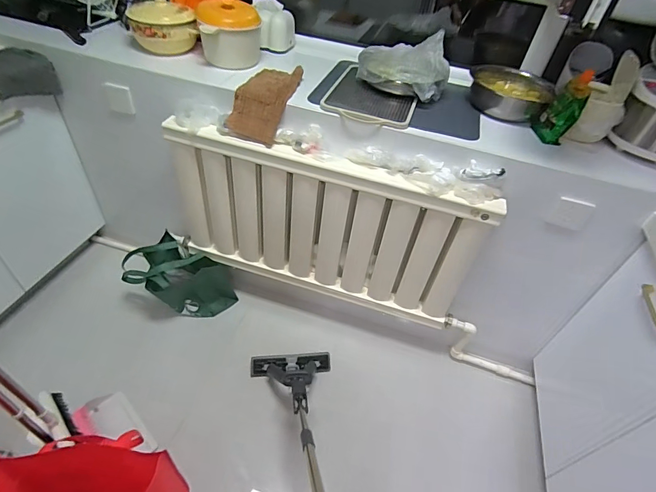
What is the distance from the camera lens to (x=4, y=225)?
128.7cm

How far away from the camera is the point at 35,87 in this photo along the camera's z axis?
1122 millimetres

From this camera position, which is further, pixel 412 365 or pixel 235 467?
pixel 412 365

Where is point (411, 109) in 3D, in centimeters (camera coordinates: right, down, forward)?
(23.2, -38.0, 106.2)

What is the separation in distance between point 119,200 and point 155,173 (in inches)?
7.43

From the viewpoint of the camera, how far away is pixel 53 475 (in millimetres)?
833

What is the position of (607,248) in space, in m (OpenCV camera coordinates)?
(0.776, 0.006, 1.060)

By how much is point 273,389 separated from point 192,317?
43.1 centimetres

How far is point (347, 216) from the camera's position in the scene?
1.161 meters

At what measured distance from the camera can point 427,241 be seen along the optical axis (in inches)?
44.40

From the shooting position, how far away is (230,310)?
1549mm

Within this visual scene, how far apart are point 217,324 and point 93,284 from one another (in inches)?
19.67

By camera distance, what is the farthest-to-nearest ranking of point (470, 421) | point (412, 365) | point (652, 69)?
point (412, 365)
point (470, 421)
point (652, 69)

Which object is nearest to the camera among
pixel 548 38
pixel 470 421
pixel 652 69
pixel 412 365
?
pixel 652 69

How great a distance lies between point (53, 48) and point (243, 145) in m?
0.659

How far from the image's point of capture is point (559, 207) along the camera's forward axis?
99.5 centimetres

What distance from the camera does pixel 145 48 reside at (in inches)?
44.12

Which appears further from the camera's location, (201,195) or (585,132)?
(201,195)

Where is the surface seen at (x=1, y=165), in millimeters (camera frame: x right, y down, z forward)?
(-1012, -251, 1182)

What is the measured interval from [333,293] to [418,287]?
31.8 cm

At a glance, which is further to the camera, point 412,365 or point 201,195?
point 412,365

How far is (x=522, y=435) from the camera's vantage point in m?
1.301

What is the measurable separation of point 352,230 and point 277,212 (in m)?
0.250
